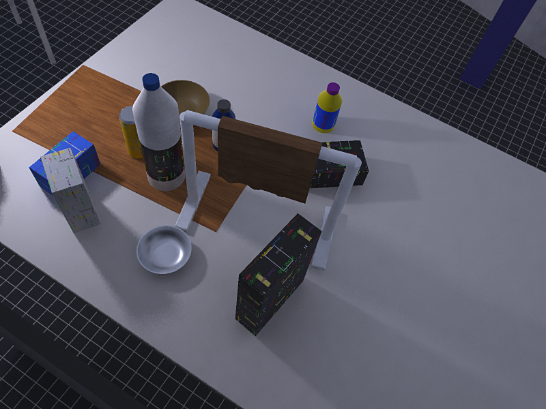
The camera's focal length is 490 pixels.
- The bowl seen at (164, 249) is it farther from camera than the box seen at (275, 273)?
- Yes.
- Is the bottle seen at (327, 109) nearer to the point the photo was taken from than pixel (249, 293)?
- No.
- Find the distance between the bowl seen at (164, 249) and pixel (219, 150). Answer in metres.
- 0.28 m.
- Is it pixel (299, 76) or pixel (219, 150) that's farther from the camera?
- Pixel (299, 76).
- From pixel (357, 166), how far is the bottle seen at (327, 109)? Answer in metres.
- 0.38 m.
